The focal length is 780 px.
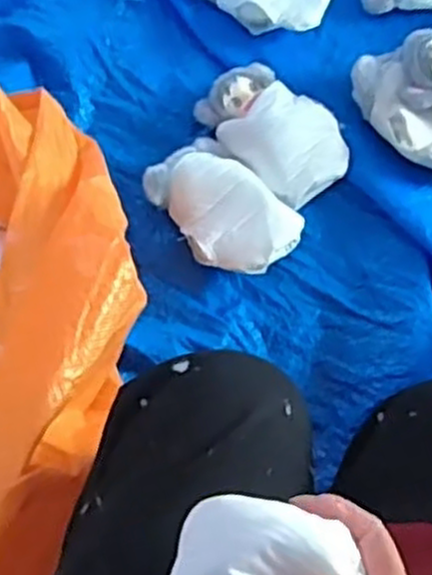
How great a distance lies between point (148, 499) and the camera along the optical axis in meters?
0.450

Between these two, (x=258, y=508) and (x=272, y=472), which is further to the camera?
(x=272, y=472)

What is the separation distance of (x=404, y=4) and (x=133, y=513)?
0.807 metres

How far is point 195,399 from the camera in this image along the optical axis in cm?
48.3

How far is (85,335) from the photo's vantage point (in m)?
0.600

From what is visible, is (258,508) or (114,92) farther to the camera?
(114,92)

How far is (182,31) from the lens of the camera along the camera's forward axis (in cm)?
104.0

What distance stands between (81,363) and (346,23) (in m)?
0.655

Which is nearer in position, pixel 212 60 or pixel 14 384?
pixel 14 384

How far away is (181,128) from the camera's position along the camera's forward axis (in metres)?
0.978

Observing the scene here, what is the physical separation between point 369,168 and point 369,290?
0.155m

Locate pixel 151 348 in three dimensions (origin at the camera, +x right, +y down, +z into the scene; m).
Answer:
(-0.070, 0.067, 0.847)

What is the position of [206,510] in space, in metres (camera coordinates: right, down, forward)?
(-0.005, 0.116, 0.402)

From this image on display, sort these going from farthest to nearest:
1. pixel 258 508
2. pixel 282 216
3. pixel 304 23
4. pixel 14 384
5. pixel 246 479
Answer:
pixel 304 23 > pixel 282 216 > pixel 14 384 > pixel 246 479 > pixel 258 508

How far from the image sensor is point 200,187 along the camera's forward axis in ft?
2.906

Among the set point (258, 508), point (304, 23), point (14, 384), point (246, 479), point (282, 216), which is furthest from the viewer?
point (304, 23)

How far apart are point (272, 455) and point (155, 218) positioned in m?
0.486

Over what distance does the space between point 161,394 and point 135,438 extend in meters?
0.033

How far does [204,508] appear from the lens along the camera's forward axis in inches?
15.88

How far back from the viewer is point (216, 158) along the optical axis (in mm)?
907

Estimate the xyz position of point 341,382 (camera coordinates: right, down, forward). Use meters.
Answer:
(0.136, 0.103, 0.832)

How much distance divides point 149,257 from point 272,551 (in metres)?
0.566

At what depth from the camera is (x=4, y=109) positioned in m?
0.699
